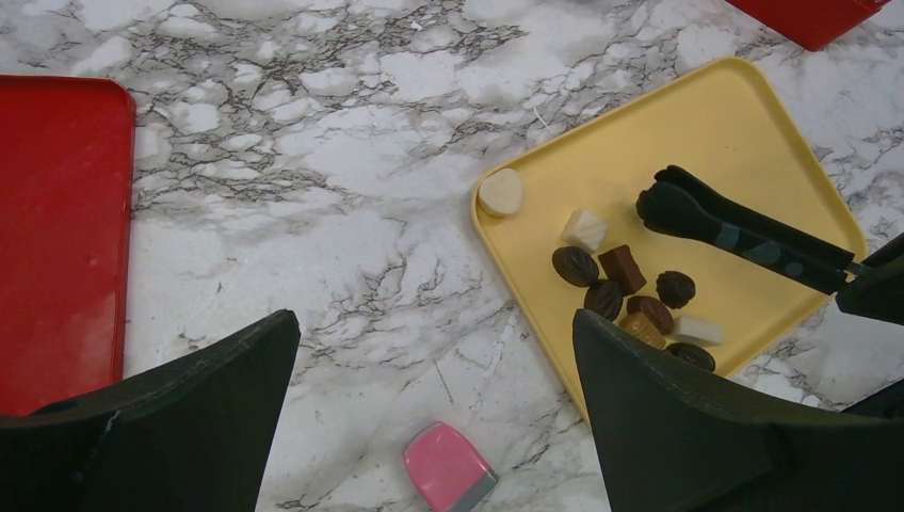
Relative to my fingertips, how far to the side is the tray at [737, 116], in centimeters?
25.8 cm right, more or less.
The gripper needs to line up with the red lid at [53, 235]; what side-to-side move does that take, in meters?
0.235 m left, roughly.
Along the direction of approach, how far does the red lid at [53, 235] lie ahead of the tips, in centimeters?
Around 11.0 cm forward.
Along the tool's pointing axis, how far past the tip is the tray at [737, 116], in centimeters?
The tray at [737, 116]: 27.4 cm.
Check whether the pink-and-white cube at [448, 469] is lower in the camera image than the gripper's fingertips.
Yes.
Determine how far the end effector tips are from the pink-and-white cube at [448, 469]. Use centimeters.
Distance is 17.0 cm.
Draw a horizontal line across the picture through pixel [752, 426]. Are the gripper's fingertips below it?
No.
